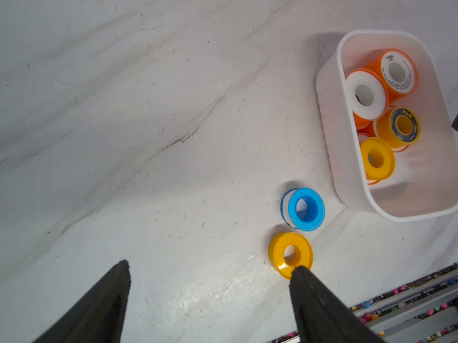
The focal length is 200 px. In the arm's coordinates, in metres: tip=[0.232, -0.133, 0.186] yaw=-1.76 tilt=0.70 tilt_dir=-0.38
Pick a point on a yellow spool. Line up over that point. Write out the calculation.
Yellow spool: at (287, 239)
Where the gripper would land: (198, 235)
Gap right in the picture ≈ 0.116 m
Gap up in the picture ≈ -0.005 m
Picture right, in the arm's axes = (cos(yaw), sin(yaw)) = (cos(-1.76), sin(-1.76)) = (-0.188, -0.982)
Picture up, in the arm's axes = (-sin(yaw), cos(yaw)) = (0.982, -0.188)
Move = gap right × picture right + gap up × picture up = 0.116 × (-0.188, -0.982) + (-0.005) × (0.982, -0.188) = (-0.027, -0.113) m
New position = tip + move = (0.232, -0.133) + (-0.027, -0.113) = (0.205, -0.246) m
Length of the move = √((-0.027)² + (-0.113)²) = 0.116 m
Lined up to begin with (within 0.02 m)? 0.116 ≥ 0.02, so no
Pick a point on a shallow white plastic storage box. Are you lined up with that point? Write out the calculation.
Shallow white plastic storage box: at (423, 192)
Where the gripper would land: (198, 235)
Gap right in the picture ≈ 0.333 m
Gap up in the picture ≈ 0.054 m
Picture right, in the arm's axes = (cos(yaw), sin(yaw)) = (cos(-1.76), sin(-1.76)) = (-0.188, -0.982)
Picture up, in the arm's axes = (-sin(yaw), cos(yaw)) = (0.982, -0.188)
Move = gap right × picture right + gap up × picture up = 0.333 × (-0.188, -0.982) + 0.054 × (0.982, -0.188) = (-0.010, -0.337) m
New position = tip + move = (0.232, -0.133) + (-0.010, -0.337) = (0.222, -0.470) m
Length of the move = √((-0.010)² + (-0.337)²) = 0.337 m
Lined up (within 0.02 m)? 0.337 ≥ 0.02, so no
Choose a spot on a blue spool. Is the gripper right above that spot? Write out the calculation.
Blue spool: at (306, 219)
Where the gripper would land: (198, 235)
Gap right in the picture ≈ 0.150 m
Gap up in the picture ≈ 0.018 m
Picture right, in the arm's axes = (cos(yaw), sin(yaw)) = (cos(-1.76), sin(-1.76)) = (-0.188, -0.982)
Picture up, in the arm's axes = (-sin(yaw), cos(yaw)) = (0.982, -0.188)
Move = gap right × picture right + gap up × picture up = 0.150 × (-0.188, -0.982) + 0.018 × (0.982, -0.188) = (-0.011, -0.151) m
New position = tip + move = (0.232, -0.133) + (-0.011, -0.151) = (0.221, -0.284) m
Length of the move = √((-0.011)² + (-0.151)²) = 0.151 m
Lined up (within 0.02 m)? 0.151 ≥ 0.02, so no
